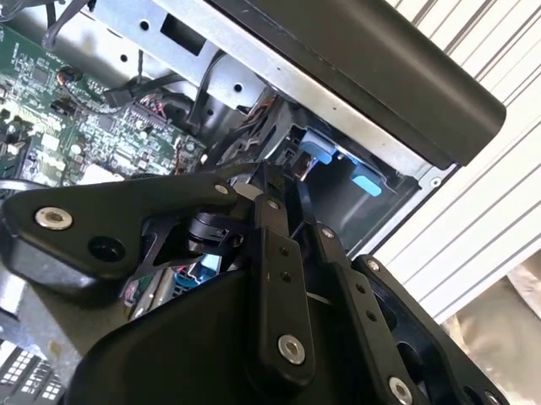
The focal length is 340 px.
Input: farther from camera: the spot at pixel [258, 273] or the spot at pixel [480, 51]?
Output: The spot at pixel [480, 51].
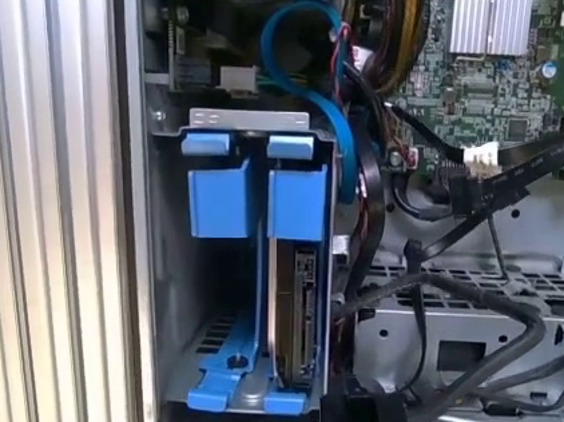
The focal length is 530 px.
Input: farther from camera: the spot at pixel [36, 243] or the spot at pixel [284, 327]?
Output: The spot at pixel [36, 243].
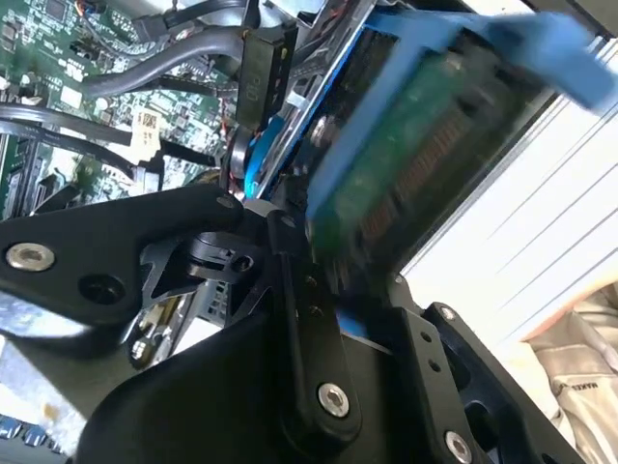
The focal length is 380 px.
Input: farther from camera: the spot at pixel [121, 338] or the spot at pixel [69, 72]?
Output: The spot at pixel [69, 72].
